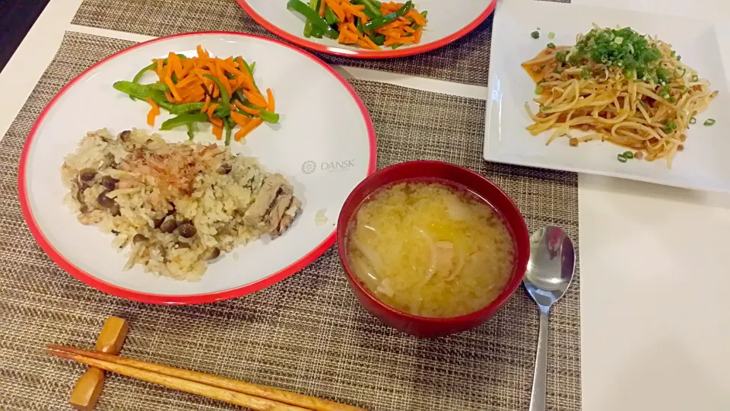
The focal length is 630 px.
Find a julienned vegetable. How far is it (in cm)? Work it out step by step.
Position in the image: (204, 93)
Edge pixels: (115, 83), (274, 106)
Span in the image = √((274 − 115)² + (106 − 83)²) = 161 px
Physical span ≈ 12.4 cm
Depth = focal length × physical span ÷ span in the image = 630 × 12.4 ÷ 161 = 48.5 cm
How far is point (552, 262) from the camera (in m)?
0.416
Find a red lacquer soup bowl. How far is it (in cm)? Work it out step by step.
Position in the image: (455, 182)
Edge pixels: (407, 162), (464, 329)
Span in the image = √((464 − 407)² + (329 − 162)²) = 176 px
Physical span ≈ 10.4 cm
Depth = focal length × physical span ÷ span in the image = 630 × 10.4 ÷ 176 = 37.2 cm
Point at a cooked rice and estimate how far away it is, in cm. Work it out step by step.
Position in the image: (175, 200)
Edge pixels: (63, 180), (293, 218)
Span in the image = √((293 − 63)² + (218 − 180)²) = 233 px
Physical span ≈ 15.5 cm
Depth = focal length × physical span ÷ span in the image = 630 × 15.5 ÷ 233 = 41.9 cm
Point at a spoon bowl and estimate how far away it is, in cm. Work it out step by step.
Position in the image: (550, 265)
Edge pixels: (544, 305), (554, 226)
Span in the image = √((554 − 544)² + (305 − 226)²) = 80 px
Physical span ≈ 5.3 cm
Depth = focal length × physical span ÷ span in the image = 630 × 5.3 ÷ 80 = 41.7 cm
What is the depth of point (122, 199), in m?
0.411
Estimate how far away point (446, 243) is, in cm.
37.1
